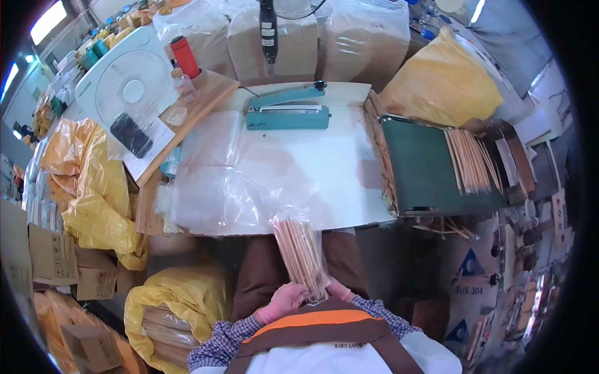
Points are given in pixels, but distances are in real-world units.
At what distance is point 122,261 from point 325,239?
3.077 feet

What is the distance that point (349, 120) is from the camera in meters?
0.729

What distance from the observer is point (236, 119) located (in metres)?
0.713

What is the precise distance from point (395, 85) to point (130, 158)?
1140mm

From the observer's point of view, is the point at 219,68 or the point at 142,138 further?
the point at 219,68

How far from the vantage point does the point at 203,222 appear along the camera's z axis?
58.7cm

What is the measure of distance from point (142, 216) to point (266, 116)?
563mm

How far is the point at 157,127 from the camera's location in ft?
1.852

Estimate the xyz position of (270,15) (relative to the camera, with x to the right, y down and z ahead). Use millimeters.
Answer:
(-60, -610, 501)

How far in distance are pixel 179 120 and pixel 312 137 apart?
19.17 inches

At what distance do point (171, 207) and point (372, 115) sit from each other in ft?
2.779

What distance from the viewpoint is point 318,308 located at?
0.306m

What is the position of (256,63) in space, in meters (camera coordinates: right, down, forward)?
(-0.174, -0.683, 0.944)

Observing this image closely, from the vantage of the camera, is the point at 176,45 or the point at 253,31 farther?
the point at 253,31

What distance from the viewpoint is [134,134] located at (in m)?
0.454

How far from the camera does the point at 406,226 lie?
3.199 feet

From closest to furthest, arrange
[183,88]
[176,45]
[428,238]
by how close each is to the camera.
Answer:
[176,45]
[183,88]
[428,238]

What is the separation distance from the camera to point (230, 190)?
58.8 centimetres

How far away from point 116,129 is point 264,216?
55.9 centimetres

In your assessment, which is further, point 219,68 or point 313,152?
point 219,68

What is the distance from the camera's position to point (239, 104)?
0.715 meters

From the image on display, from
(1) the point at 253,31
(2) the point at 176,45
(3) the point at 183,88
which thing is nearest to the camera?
(2) the point at 176,45

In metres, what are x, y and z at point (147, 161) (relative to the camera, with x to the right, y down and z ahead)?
(-0.470, -0.070, 0.521)
